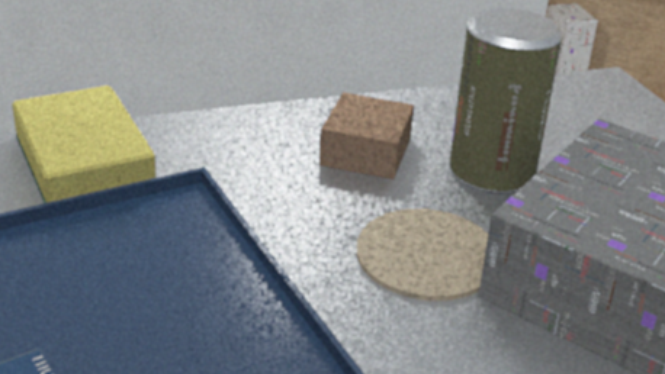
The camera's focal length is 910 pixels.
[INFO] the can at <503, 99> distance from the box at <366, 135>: 104 millimetres
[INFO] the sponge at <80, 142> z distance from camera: 634 millimetres
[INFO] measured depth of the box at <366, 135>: 660 millimetres
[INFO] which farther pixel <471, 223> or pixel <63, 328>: Pixel <471, 223>
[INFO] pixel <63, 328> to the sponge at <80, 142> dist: 158 millimetres
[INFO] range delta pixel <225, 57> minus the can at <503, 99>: 289 millimetres
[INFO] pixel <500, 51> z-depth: 599 millimetres
